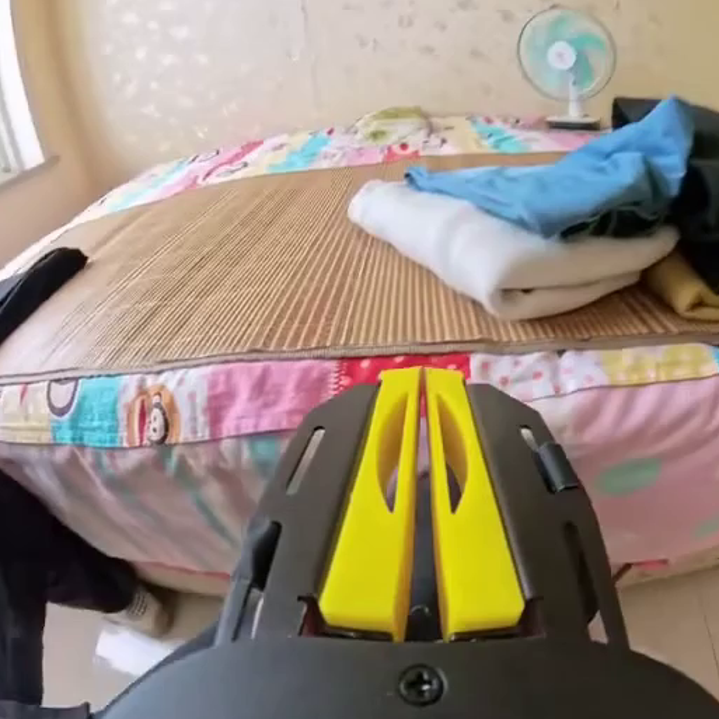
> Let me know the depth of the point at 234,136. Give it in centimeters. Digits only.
190.2
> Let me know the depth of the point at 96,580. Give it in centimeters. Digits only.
60.6
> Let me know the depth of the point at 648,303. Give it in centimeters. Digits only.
37.8
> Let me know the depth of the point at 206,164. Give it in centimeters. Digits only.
166.0
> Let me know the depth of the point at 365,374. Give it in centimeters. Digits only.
36.1
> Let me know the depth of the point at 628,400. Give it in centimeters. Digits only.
30.2
